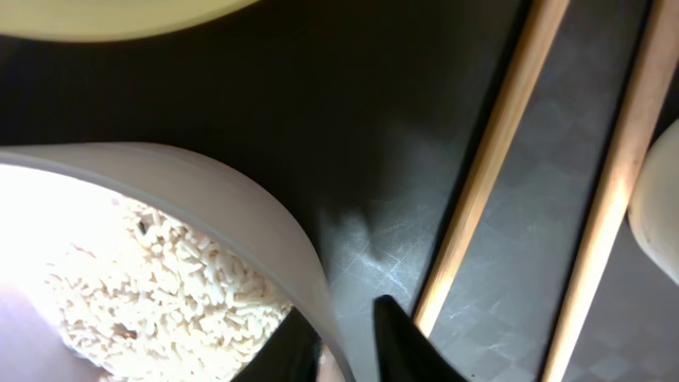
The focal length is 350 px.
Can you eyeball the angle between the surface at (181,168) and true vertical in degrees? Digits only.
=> 9
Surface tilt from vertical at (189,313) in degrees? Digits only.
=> 81
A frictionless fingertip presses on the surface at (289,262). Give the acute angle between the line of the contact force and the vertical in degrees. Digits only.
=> 81
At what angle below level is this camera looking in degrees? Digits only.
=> 67
